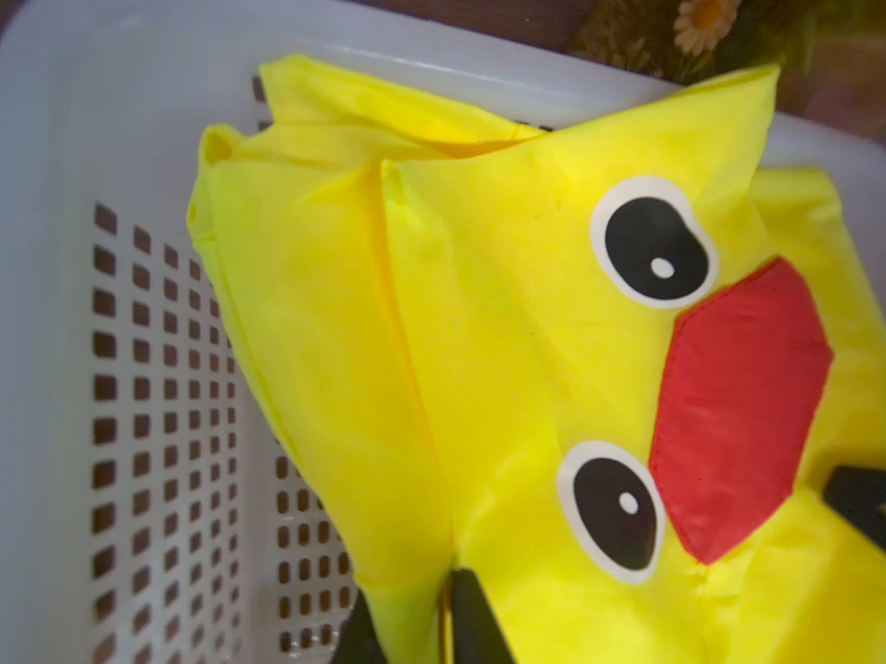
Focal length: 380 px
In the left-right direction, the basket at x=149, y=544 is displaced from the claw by 0.081 m to the left.
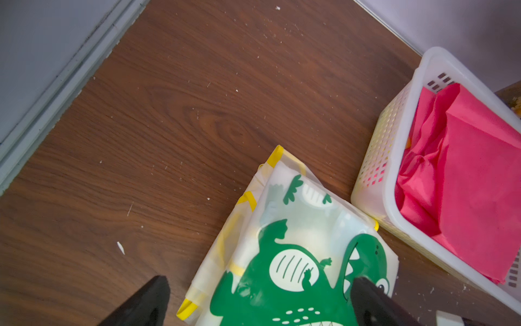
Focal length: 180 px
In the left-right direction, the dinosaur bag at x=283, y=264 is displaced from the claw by 0.020 m to the right.
